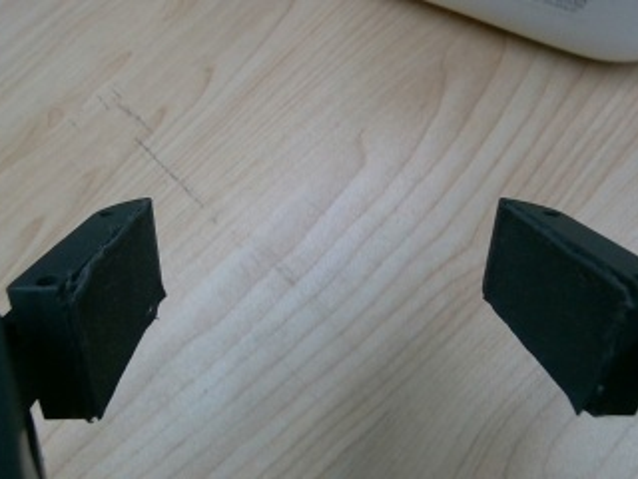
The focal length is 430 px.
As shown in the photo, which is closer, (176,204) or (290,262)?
(290,262)

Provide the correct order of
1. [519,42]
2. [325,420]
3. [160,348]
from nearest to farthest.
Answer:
[325,420] < [160,348] < [519,42]

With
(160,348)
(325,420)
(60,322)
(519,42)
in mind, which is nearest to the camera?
(60,322)

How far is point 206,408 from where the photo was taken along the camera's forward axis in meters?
0.16

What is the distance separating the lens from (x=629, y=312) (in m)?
0.07

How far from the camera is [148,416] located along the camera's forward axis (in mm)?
159

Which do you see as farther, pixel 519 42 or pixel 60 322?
pixel 519 42

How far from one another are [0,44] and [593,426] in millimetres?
390

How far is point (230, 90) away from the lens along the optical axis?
0.22 meters

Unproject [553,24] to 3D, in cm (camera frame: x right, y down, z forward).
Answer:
(8.6, -7.9, 16.3)

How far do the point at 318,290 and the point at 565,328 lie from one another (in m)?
0.10

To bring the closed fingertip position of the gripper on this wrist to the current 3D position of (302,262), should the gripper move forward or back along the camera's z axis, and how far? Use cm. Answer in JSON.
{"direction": "forward", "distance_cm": 6.3}

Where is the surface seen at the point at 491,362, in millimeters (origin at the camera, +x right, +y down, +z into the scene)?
(56, 40, 143)

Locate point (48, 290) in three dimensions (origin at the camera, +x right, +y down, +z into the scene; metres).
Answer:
(-0.042, 0.008, 0.064)

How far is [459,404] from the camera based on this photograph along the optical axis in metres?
0.14

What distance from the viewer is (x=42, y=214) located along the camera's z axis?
21.3 centimetres

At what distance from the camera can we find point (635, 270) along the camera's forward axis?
0.239 ft

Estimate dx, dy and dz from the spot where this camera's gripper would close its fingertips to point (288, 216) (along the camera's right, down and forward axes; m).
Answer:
(-0.012, -0.005, 0.073)

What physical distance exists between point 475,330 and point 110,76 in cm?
23.4

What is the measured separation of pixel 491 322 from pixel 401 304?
0.03m

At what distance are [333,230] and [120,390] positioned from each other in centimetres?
10.5

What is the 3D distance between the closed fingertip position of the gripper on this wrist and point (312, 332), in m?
0.06

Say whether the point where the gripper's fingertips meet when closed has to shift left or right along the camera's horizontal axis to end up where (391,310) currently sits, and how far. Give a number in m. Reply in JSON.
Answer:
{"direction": "right", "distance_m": 0.027}

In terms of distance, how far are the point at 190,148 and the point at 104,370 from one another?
0.492 ft

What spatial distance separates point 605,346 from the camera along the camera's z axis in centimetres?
7.4

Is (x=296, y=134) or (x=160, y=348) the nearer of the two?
(x=160, y=348)

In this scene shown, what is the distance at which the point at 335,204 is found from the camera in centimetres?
17.8
